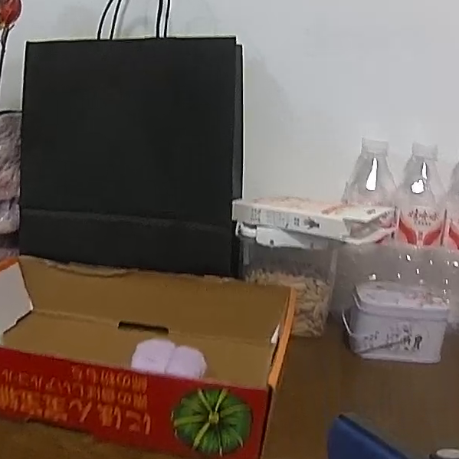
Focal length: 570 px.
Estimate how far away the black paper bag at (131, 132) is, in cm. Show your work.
Physical size: about 25.4 cm
Edge pixels: (129, 267), (133, 39)
Apparent size = sqrt((133 - 129)^2 + (267 - 39)^2) = 228 px
Distance = focal length * physical size / apparent size = 570 * 25.4 / 228 = 63.5 cm
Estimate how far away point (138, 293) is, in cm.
63.5
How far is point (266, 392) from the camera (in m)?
0.378
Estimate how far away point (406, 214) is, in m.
0.608
